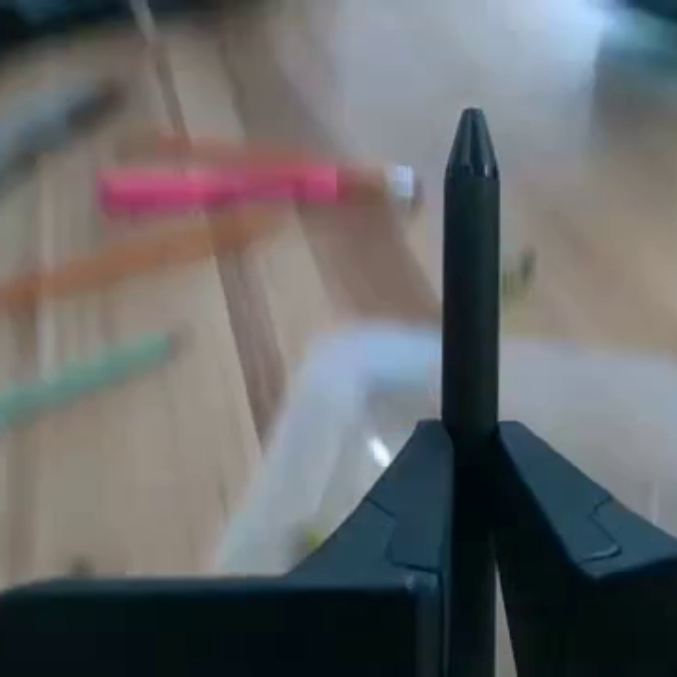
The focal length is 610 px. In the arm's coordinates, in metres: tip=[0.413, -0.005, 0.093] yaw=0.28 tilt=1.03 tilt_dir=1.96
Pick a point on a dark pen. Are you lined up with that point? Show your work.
Dark pen: pixel (467, 283)
Going straight down, the gripper lands at: (461, 443)
Offset right in the picture ≈ 0.004 m
Offset up in the picture ≈ 0.014 m
Picture right, in the arm's axes = (cos(yaw), sin(yaw)) = (cos(0.28), sin(0.28)) = (0.961, 0.276)
Picture up, in the arm's axes = (-sin(yaw), cos(yaw)) = (-0.276, 0.961)
Move = offset right · picture right + offset up · picture up = 0.004 · (0.961, 0.276) + 0.014 · (-0.276, 0.961) = (0.000, 0.015) m
New position = tip + move = (0.413, -0.005) + (0.000, 0.015) = (0.413, 0.010) m
Distance to move = √(0.000² + 0.015²) = 0.015 m
Lined up (within 0.02 m)? 0.015 < 0.02, so yes
